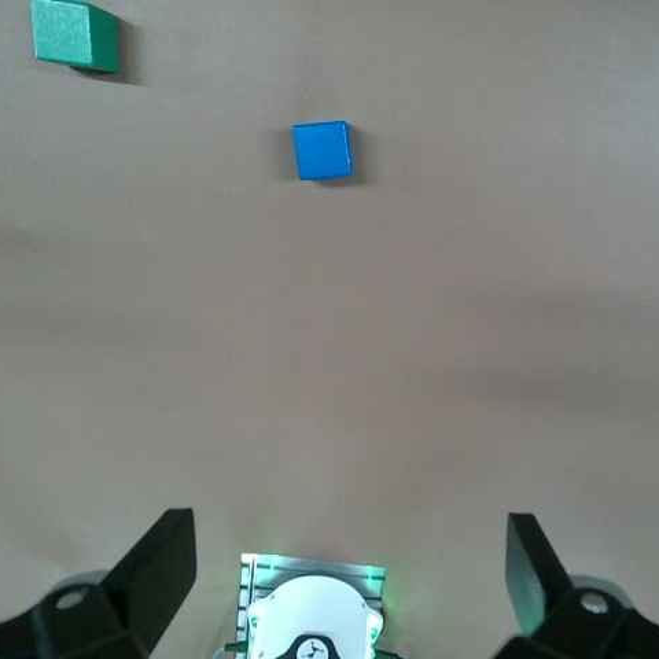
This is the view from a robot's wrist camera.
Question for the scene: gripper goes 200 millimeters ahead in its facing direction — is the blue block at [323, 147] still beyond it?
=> yes
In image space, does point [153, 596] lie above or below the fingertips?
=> below
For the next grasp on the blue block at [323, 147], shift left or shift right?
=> left
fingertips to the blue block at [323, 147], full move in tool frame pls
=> left by 50 millimeters, up by 192 millimeters and forward by 355 millimeters
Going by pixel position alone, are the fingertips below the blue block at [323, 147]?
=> yes
